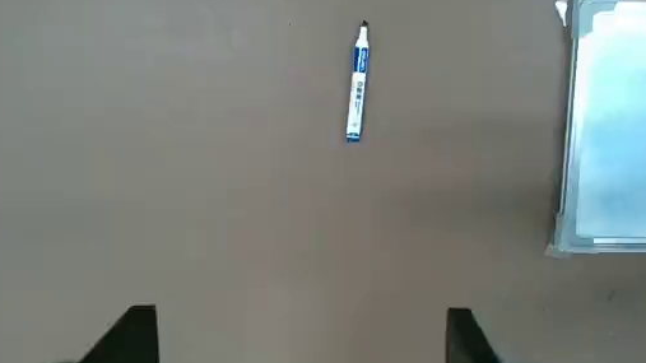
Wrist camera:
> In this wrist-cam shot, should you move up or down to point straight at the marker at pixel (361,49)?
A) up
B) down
A) up
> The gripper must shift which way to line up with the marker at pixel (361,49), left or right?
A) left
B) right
B) right
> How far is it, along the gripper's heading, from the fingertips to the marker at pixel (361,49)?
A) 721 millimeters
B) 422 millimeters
B) 422 millimeters
